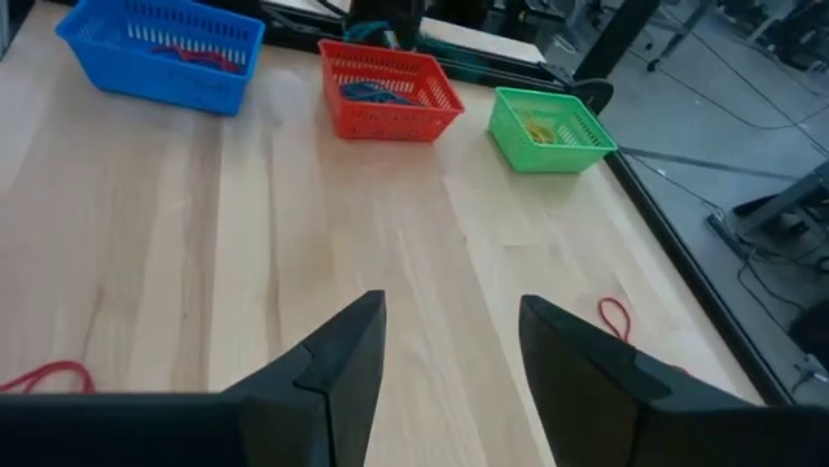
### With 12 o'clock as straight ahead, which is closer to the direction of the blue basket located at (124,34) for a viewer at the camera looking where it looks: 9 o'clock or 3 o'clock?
9 o'clock

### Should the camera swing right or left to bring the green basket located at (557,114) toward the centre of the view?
right

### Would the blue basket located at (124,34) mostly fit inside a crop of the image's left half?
yes

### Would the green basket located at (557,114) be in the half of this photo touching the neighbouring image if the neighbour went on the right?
yes

